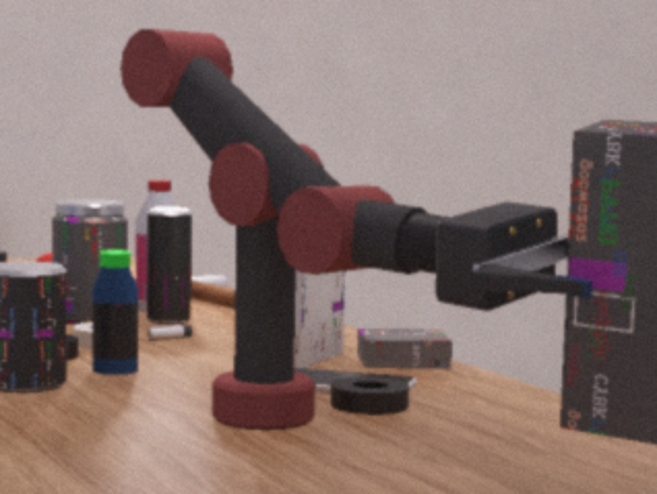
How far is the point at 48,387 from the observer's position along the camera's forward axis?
1195 millimetres

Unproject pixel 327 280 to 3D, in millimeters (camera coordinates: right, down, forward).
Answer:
(-1, 34, 1375)

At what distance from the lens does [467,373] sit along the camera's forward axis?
52.65 inches

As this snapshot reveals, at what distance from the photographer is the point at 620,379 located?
860 millimetres

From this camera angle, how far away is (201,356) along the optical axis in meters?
1.387

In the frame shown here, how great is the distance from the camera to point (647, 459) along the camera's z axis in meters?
1.020

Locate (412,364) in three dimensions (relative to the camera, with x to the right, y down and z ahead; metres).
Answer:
(0.084, 0.118, 1.351)

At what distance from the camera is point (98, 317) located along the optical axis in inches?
50.29

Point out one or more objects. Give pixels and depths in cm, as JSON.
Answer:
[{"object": "can", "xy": [23, 327], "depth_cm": 117.9}, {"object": "jar", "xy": [83, 247], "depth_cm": 154.3}]

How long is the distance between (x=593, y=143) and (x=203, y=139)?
379 millimetres

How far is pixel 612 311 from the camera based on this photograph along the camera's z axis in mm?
854

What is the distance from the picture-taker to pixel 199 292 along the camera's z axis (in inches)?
69.13

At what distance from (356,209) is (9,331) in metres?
0.364
